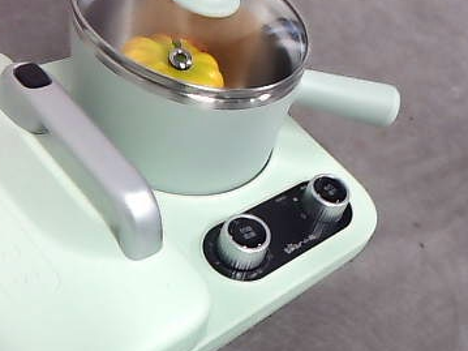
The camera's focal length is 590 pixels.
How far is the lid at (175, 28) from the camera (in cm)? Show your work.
Physical span ≈ 15.2 cm
Endpoints: (76, 28), (304, 28)
Span in the image = 304 − 76 = 228 px
Depth = focal length × physical span ÷ span in the image = 590 × 15.2 ÷ 228 = 39.3 cm
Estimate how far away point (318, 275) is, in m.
0.42
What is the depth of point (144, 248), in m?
0.33
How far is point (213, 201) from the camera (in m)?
0.42
